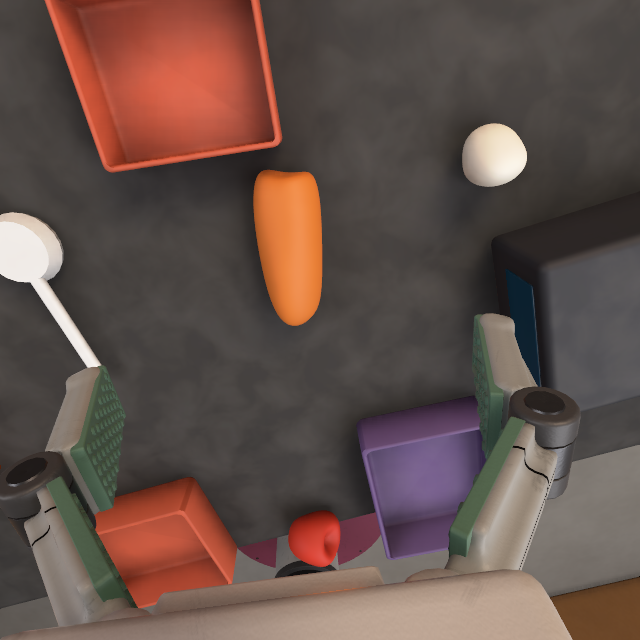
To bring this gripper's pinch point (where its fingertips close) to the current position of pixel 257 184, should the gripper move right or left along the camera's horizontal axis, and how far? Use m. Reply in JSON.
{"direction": "left", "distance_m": 0.038}

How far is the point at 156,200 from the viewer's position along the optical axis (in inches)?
13.36

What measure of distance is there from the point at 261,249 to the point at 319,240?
4.7 cm

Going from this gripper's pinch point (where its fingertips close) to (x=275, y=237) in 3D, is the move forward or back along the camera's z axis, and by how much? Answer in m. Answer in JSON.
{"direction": "forward", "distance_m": 0.153}

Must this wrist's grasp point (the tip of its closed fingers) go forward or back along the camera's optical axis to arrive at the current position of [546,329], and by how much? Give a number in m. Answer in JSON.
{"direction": "forward", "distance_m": 0.153}

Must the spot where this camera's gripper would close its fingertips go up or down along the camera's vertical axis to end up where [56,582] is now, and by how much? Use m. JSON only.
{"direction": "down", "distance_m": 0.036}

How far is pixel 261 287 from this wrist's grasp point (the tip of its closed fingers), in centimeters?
23.0

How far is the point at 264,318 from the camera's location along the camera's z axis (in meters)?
0.391

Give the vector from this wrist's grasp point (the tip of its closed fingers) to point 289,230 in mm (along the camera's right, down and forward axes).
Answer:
(-13, -86, 148)

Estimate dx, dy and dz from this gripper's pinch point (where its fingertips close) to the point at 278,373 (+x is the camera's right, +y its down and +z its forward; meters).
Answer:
(-0.033, 0.038, 0.261)

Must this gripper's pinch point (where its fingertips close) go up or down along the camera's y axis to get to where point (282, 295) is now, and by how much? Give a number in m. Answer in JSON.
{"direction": "up", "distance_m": 0.038}

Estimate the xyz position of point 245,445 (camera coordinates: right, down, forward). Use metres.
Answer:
(-0.085, 0.143, 0.458)

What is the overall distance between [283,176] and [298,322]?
0.388 ft

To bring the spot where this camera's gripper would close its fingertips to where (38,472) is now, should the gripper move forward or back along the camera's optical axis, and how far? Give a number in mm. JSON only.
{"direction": "back", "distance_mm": 56}

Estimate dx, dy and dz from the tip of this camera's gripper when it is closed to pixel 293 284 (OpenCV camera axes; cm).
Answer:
(-1.1, -4.6, 16.5)

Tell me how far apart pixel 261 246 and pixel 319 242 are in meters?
0.047

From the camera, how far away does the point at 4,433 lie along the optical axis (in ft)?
1.427

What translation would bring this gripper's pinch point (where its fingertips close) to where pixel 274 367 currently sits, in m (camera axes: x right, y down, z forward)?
(-0.037, 0.031, 0.258)

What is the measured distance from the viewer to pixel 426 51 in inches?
11.92

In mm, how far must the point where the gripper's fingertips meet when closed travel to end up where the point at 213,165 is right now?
238
